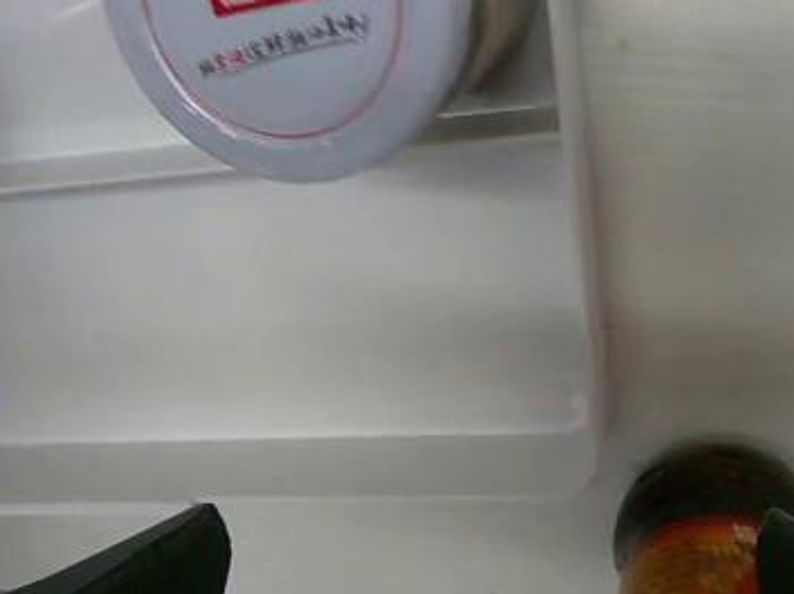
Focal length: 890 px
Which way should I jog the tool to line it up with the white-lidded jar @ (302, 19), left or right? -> Left.
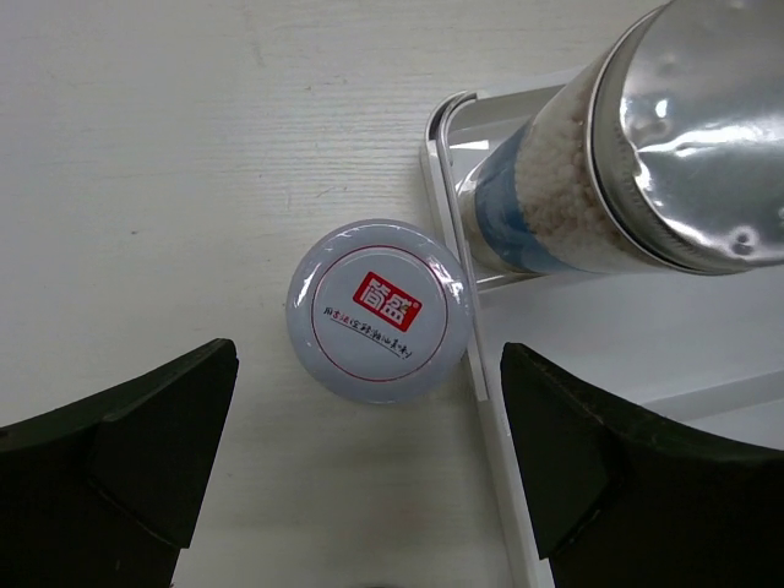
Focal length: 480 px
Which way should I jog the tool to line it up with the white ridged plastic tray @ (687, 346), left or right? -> Right.
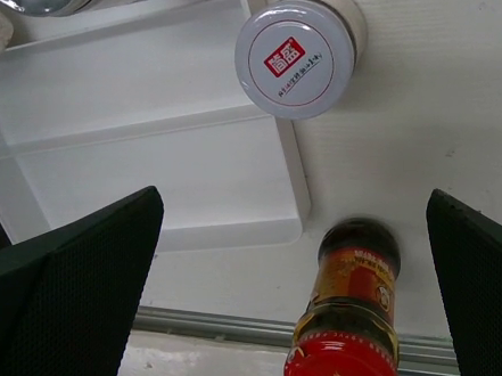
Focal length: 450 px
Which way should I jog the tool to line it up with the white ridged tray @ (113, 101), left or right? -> Left.
